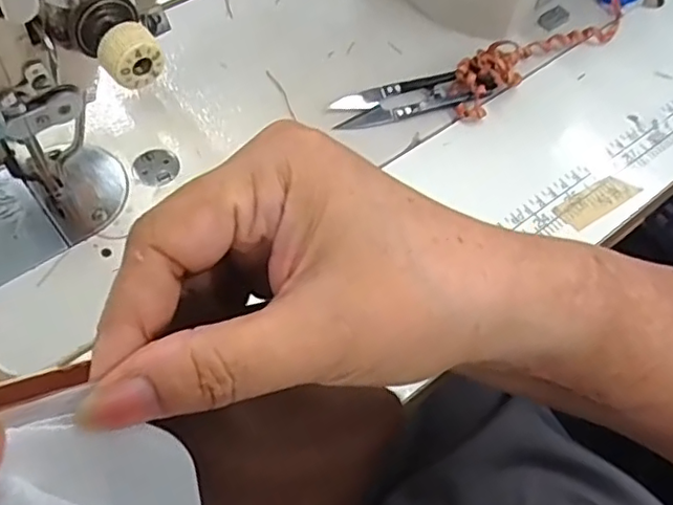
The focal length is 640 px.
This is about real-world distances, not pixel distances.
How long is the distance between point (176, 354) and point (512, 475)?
35.0 centimetres

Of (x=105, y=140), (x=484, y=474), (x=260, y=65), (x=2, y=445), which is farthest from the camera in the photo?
(x=484, y=474)

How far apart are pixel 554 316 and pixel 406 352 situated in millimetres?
48

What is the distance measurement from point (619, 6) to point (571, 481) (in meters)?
0.328

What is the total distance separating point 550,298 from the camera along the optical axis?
0.597 ft

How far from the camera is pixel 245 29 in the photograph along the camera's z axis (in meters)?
0.400

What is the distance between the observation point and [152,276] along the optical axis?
16.1 centimetres

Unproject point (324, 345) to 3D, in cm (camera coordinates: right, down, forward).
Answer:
(-0.3, 2.4, 16.2)

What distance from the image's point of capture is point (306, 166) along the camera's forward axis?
0.532 ft

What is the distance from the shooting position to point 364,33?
40.6cm

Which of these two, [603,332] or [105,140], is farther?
[105,140]

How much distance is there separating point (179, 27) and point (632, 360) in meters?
0.321

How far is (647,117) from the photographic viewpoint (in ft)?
1.286

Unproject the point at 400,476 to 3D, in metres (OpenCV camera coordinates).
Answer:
(0.049, 0.172, 0.490)

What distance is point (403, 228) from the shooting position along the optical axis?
16.6 cm

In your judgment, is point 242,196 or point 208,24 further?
point 208,24

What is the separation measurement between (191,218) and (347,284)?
1.68 inches

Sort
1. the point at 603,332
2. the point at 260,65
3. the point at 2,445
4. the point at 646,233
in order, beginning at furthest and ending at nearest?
the point at 646,233, the point at 260,65, the point at 603,332, the point at 2,445

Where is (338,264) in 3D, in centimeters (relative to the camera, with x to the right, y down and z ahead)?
(0.0, 0.3, 16.3)

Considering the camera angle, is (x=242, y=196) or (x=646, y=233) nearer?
(x=242, y=196)

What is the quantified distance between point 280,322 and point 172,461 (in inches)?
2.05

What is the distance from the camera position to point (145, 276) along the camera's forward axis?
0.526 feet

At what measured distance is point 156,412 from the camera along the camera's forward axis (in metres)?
0.160
